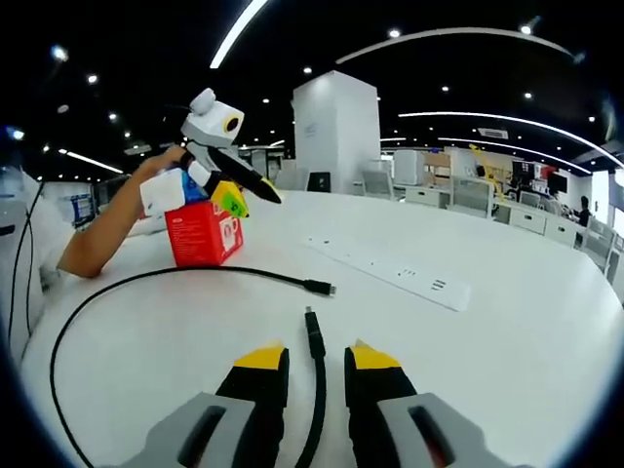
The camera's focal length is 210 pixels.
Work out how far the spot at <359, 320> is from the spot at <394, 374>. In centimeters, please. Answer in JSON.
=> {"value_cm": 9.9}
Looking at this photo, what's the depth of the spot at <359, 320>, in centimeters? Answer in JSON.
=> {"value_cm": 16.1}
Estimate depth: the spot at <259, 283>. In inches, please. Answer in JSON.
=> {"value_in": 8.9}
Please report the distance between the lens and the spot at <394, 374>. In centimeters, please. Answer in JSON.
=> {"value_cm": 6.4}
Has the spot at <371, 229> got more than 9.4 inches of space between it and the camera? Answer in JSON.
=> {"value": true}
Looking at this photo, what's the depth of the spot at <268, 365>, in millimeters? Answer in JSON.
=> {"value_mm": 83}
